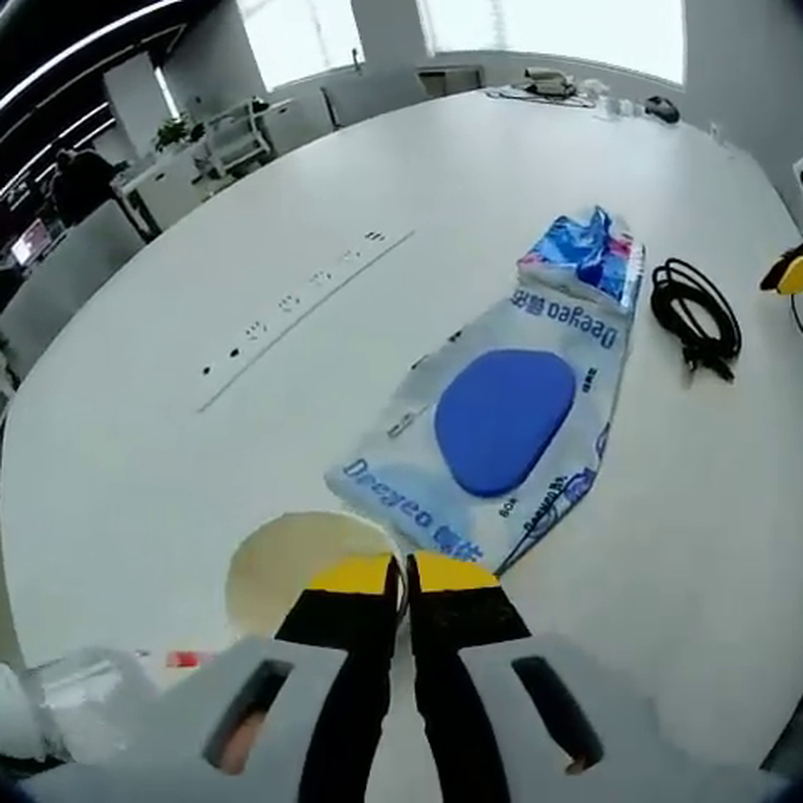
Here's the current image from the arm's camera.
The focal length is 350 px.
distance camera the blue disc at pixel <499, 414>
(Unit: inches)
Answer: Roughly 8.2 inches.
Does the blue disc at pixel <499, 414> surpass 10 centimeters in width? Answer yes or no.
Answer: no
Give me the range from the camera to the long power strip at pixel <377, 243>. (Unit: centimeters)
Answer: The long power strip at pixel <377, 243> sits about 35.6 centimeters away.
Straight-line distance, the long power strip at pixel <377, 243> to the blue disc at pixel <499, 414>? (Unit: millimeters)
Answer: It comes to 246 millimeters.
